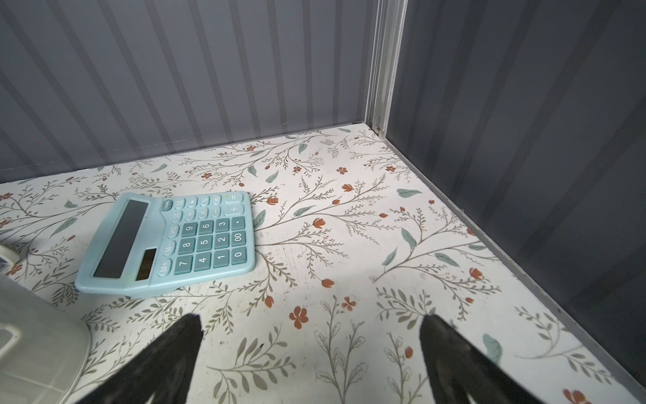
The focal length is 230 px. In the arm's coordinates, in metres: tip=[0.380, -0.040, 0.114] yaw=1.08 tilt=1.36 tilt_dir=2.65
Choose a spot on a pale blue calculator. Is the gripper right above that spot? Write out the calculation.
Pale blue calculator: at (167, 241)
Going straight down, the gripper lands at: (313, 397)
Gap right in the picture ≈ -0.149 m
Gap up in the picture ≈ 0.117 m
Picture right, in the arm's axes = (cos(yaw), sin(yaw)) = (cos(1.08), sin(1.08)) = (0.471, 0.882)
Picture up, in the arm's axes = (-sin(yaw), cos(yaw)) = (-0.882, 0.471)
Move = gap right · picture right + gap up · picture up = -0.149 · (0.471, 0.882) + 0.117 · (-0.882, 0.471) = (-0.173, -0.076) m
Goal = tip + move = (0.380, -0.040) + (-0.173, -0.076) = (0.207, -0.116) m
Distance to move = √((-0.173)² + (-0.076)²) = 0.189 m
Lined up (within 0.02 m)? 0.189 ≥ 0.02, so no
